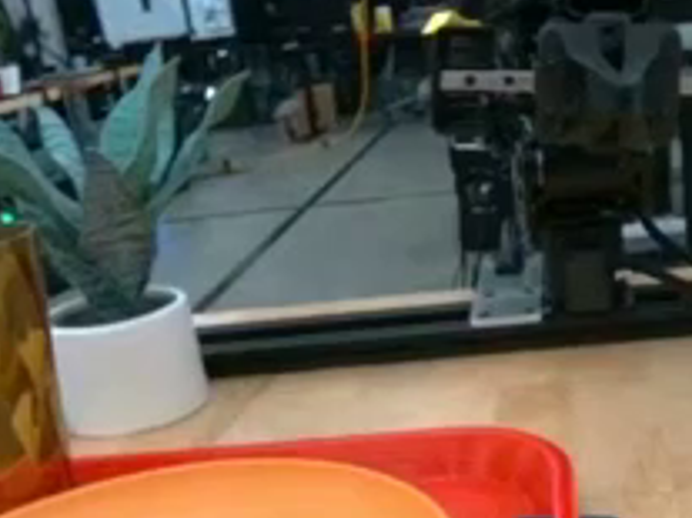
Compared with point (299, 132), is point (549, 456) farther from the camera? Answer: No.
How far is point (51, 152) from where the picture was taken? No need to be exact. Answer in a sentence. Answer: Point (51, 152) sits about 72 centimeters away.
Which one is less deep in the scene, point (663, 406) or point (600, 85)? Tell me briefly. Answer: Point (600, 85), by the look of it.
At what distance from the camera does point (606, 25) appear? No need to be exact. Tell me briefly. Answer: Looks like 56 centimeters.
What's the camera's distance to point (670, 115)? No need to be exact. Tell me briefly. Answer: Somewhere near 55 centimeters.
